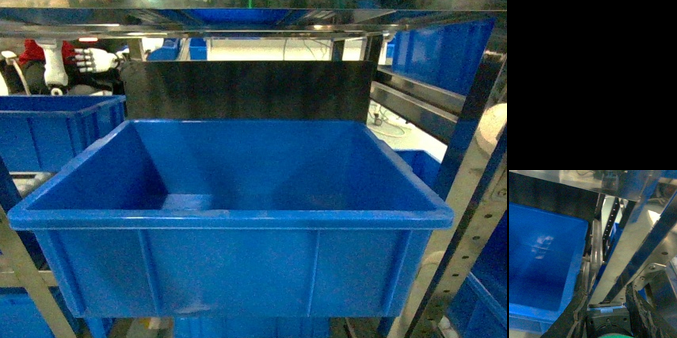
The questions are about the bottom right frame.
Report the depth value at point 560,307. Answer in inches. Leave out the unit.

9.5

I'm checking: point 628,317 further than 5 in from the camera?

Nope.

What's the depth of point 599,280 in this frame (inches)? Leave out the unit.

12.2

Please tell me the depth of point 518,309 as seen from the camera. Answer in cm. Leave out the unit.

23.3

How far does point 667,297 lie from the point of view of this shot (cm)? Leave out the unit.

28.3

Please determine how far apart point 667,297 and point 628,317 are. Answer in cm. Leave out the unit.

24.3

